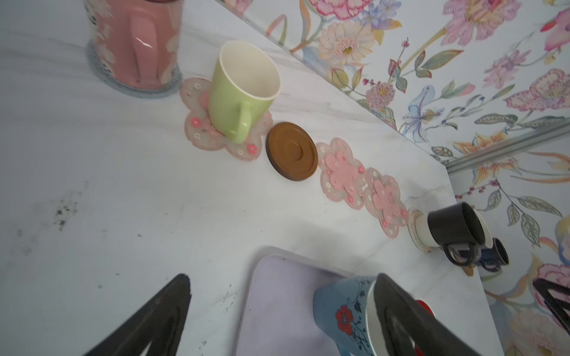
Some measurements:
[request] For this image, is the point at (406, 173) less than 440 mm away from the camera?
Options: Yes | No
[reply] No
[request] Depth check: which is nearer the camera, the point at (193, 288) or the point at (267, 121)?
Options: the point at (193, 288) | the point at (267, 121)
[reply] the point at (193, 288)
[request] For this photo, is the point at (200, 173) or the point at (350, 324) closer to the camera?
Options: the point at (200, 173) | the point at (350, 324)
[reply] the point at (350, 324)
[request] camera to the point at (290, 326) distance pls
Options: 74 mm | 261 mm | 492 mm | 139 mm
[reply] 261 mm
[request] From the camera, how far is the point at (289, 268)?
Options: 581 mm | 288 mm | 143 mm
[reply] 288 mm
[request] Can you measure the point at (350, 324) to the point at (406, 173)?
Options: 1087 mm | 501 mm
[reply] 501 mm
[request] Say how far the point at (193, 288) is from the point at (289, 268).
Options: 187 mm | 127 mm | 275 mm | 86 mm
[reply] 127 mm
